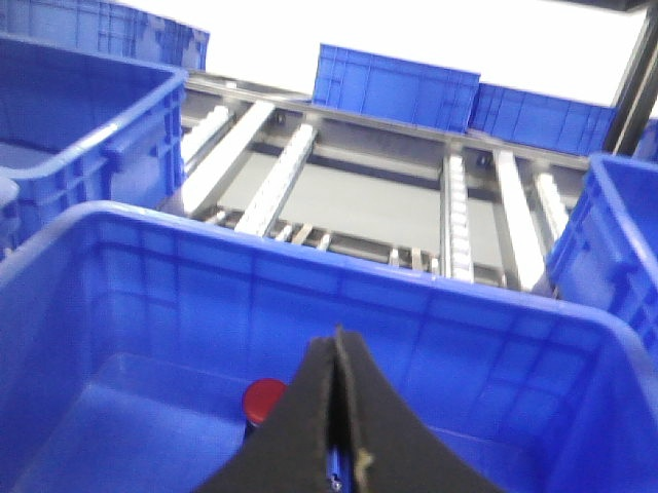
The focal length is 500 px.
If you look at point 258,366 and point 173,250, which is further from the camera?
point 258,366

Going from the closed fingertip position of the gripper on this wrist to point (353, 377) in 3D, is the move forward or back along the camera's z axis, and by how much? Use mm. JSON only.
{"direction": "back", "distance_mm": 25}

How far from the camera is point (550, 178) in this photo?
879 millimetres

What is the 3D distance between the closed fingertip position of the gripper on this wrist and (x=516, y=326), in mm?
280

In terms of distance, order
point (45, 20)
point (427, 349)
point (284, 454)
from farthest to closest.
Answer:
point (45, 20) → point (427, 349) → point (284, 454)

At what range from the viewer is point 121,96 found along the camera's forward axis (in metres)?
0.646

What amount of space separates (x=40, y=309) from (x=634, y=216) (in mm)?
607

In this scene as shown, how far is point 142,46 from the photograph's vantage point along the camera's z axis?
4.225 feet

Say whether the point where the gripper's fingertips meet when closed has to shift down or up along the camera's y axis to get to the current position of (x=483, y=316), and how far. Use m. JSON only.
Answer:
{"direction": "down", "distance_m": 0.026}

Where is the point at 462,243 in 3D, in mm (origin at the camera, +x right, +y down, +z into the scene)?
(174, 11, 678)

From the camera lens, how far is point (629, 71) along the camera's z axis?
1226 mm

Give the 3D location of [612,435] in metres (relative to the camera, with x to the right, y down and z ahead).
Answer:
(0.179, 0.128, 0.326)

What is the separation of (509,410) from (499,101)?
99.5 cm

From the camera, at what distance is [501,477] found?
0.407 m

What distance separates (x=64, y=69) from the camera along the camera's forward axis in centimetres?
64.4

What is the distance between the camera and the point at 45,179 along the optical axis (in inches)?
16.05

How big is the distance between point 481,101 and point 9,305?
1.153m

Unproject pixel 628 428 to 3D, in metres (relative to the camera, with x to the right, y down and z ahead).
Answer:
(0.181, 0.118, 0.311)

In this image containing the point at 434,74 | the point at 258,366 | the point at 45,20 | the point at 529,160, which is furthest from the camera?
the point at 45,20

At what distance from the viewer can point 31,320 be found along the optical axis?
13.26 inches

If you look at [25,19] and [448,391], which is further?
[25,19]

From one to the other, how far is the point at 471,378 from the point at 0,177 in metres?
0.393

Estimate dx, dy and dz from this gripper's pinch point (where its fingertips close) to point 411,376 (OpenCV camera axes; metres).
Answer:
(0.063, 0.081, 0.290)

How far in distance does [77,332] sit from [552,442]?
0.381m

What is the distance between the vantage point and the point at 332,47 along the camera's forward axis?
106.7 centimetres

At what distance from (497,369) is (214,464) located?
0.228 meters

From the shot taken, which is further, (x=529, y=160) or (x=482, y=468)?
(x=529, y=160)
